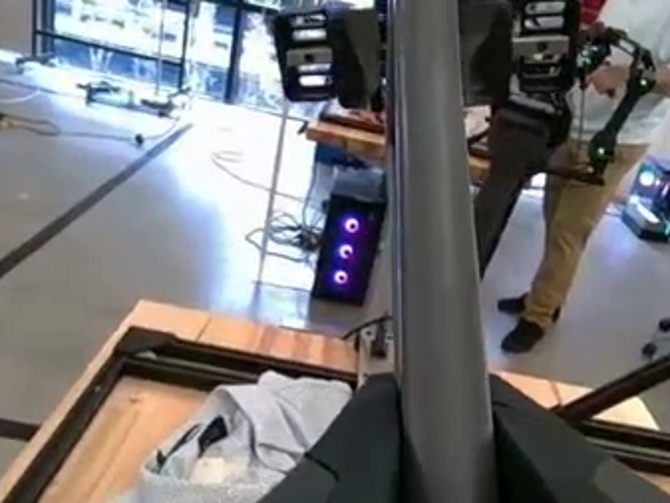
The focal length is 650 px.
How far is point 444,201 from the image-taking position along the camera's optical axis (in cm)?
10.1

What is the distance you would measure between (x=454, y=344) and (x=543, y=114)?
1.170 feet

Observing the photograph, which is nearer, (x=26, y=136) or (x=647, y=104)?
(x=647, y=104)

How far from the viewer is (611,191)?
2458 mm

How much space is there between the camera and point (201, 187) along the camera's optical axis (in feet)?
12.982

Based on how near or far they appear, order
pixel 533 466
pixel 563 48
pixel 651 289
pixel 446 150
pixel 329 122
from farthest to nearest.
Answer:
pixel 651 289, pixel 329 122, pixel 563 48, pixel 446 150, pixel 533 466

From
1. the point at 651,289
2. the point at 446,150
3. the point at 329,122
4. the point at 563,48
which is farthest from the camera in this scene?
the point at 651,289

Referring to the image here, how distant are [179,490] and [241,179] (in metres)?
3.756

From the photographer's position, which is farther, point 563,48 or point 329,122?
point 329,122

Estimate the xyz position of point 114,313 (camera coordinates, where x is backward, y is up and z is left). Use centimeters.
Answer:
(-248.2, -23.7, 83.1)

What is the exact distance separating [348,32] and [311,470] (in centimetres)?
36.2

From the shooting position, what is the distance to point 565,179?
241.0 cm

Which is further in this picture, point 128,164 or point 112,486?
point 128,164

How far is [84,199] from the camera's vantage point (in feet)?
11.260

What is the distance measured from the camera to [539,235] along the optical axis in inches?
162.04

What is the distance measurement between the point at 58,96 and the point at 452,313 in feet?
17.799

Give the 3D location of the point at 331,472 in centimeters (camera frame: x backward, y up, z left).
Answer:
(-6.9, -2.4, 0.0)

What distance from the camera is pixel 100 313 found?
2.463 meters

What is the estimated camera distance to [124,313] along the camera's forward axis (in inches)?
98.12

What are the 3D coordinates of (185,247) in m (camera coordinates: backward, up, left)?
(-3.139, 0.014, 0.707)

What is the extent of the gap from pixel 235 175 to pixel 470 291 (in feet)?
13.991

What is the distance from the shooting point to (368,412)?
86mm

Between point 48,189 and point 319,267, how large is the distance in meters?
1.568
